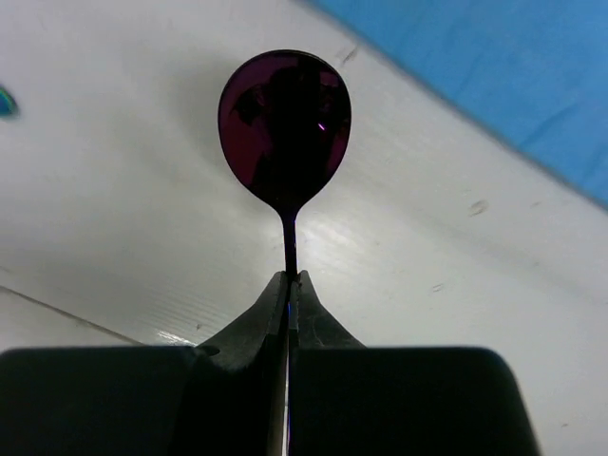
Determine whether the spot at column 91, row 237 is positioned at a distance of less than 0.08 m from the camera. no
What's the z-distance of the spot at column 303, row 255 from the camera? about 0.185 m
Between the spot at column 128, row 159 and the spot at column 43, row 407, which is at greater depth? the spot at column 128, row 159
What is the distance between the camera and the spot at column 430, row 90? about 0.150 m
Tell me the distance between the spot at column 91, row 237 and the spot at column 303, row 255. about 0.102 m
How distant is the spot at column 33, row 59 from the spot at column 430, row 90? about 0.156 m
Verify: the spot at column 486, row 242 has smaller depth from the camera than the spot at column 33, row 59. no
